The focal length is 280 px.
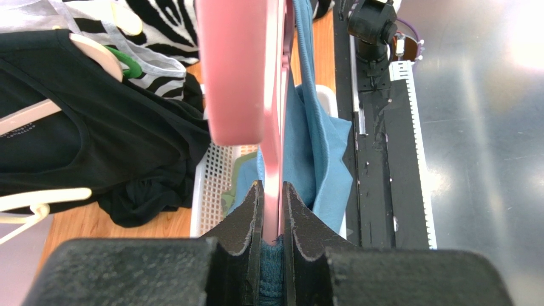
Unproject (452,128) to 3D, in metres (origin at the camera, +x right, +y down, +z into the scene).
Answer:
(0.353, -0.054, 0.548)

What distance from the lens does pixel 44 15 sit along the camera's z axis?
305mm

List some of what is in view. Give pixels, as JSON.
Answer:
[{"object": "cream hanger", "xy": [38, 111]}]

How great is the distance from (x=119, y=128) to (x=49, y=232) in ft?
1.717

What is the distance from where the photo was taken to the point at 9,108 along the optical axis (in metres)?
0.303

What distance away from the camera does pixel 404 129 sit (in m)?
0.568

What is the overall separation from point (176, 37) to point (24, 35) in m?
0.512

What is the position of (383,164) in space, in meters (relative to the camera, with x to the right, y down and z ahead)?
(0.218, 0.017, 0.556)

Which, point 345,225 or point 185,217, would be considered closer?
point 345,225

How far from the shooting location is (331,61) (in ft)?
2.205

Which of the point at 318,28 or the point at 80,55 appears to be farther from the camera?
the point at 318,28

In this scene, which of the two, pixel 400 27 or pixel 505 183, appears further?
pixel 400 27

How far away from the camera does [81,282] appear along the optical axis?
0.031 metres

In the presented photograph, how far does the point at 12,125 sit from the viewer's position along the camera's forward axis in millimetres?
317

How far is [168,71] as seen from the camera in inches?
15.94

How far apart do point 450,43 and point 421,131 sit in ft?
0.752

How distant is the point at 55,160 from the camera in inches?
15.75

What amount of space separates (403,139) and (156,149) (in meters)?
0.473
